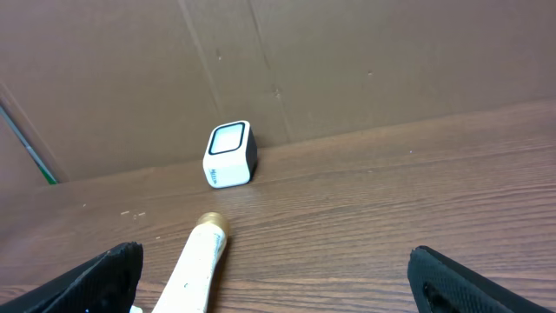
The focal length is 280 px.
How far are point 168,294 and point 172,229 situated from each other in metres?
0.191

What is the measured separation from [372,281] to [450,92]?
0.441 meters

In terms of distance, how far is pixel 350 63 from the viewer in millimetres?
567

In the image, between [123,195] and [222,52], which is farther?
[123,195]

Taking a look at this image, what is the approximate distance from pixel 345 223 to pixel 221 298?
177 mm

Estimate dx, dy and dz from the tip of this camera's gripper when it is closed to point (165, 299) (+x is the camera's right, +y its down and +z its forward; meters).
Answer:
(-0.115, 0.116, 0.197)

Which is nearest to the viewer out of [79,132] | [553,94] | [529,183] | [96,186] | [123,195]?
[529,183]

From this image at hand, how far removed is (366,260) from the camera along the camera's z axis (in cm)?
31.0

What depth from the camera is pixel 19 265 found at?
0.513m

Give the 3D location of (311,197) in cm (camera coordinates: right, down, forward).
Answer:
(5.7, 6.7, 44.4)

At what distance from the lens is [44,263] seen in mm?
498

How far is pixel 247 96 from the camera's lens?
2.134ft

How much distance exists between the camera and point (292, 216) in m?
0.417

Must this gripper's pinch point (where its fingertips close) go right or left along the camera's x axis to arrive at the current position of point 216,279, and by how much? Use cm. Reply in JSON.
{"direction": "left", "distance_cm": 7.2}

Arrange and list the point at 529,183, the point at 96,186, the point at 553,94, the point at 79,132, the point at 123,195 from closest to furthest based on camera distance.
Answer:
the point at 529,183 < the point at 553,94 < the point at 123,195 < the point at 96,186 < the point at 79,132

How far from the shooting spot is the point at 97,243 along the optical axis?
0.504m

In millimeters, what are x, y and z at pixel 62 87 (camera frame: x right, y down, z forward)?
(-586, -186, 766)

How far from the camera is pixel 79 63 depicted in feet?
2.339

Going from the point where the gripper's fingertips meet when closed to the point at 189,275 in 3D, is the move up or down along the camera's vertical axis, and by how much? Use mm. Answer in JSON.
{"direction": "down", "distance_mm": 99}

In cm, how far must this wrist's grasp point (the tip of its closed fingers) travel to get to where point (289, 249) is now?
27.7

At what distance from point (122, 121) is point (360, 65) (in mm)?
634

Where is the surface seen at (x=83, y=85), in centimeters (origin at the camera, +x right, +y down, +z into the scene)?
(-51.1, -18.5, 74.4)

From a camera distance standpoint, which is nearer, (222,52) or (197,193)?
(197,193)

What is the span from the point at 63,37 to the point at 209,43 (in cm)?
39.1

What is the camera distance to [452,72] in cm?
53.4

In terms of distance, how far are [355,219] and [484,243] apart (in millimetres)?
139

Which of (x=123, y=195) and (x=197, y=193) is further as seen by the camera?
(x=123, y=195)
